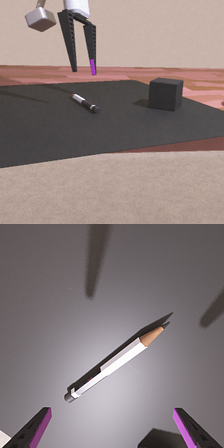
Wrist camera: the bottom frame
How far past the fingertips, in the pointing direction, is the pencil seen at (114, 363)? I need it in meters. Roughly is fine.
0.04 m

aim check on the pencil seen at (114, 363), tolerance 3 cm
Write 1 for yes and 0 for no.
1

